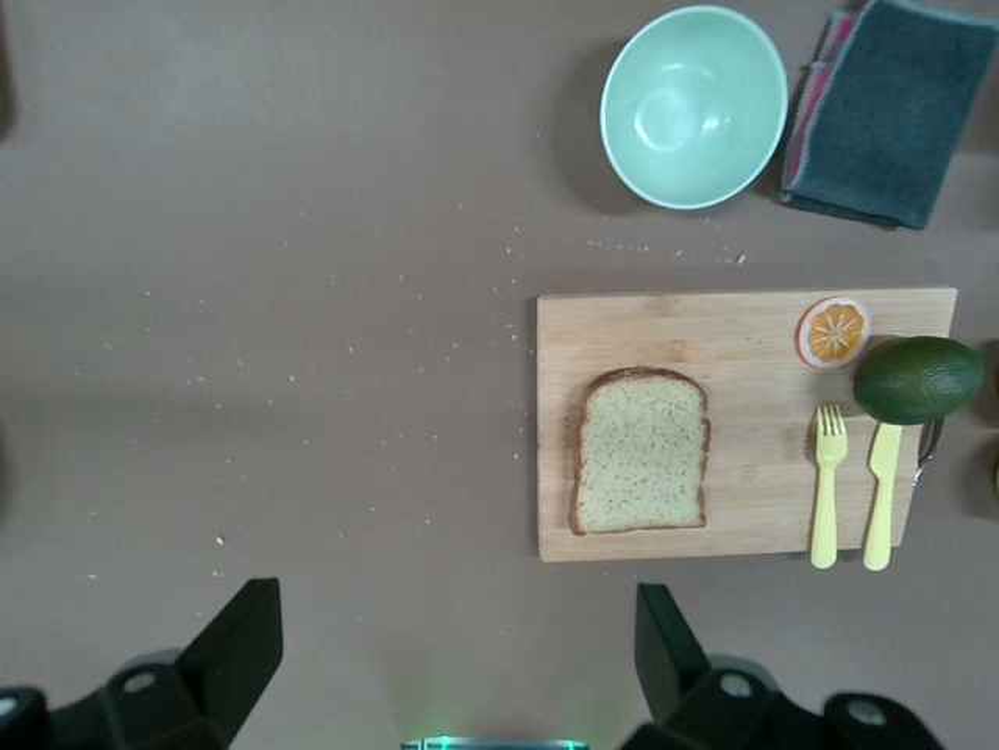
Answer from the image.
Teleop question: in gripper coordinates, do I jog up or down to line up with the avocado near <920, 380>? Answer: Up.
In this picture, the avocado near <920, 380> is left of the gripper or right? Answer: Right.
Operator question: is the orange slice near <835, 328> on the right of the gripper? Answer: Yes.
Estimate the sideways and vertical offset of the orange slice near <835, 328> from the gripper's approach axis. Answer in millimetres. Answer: 274mm right / 62mm up.
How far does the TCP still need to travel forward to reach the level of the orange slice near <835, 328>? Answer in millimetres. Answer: 313mm.
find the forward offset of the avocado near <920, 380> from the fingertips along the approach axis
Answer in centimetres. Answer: 26.7cm.
